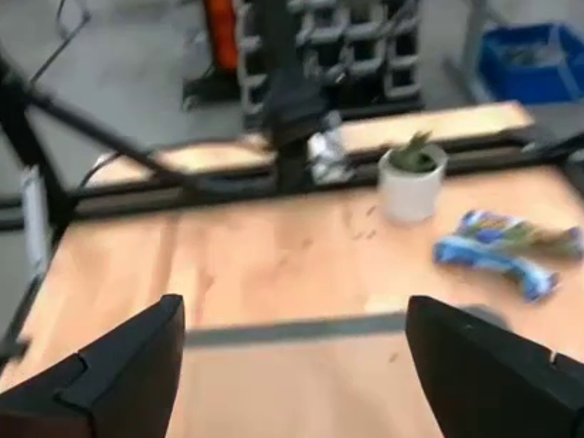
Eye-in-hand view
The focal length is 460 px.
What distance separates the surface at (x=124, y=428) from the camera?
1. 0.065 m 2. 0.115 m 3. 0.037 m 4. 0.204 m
1. 0.065 m
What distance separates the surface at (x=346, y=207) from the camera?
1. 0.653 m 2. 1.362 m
1. 0.653 m
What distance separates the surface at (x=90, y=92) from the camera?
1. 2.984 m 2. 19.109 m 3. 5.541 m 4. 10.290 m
1. 2.984 m
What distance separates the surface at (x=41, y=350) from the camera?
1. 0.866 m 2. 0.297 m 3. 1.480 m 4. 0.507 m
4. 0.507 m
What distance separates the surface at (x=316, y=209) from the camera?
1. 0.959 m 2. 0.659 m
2. 0.659 m
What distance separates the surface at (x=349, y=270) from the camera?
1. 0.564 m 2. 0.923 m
1. 0.564 m
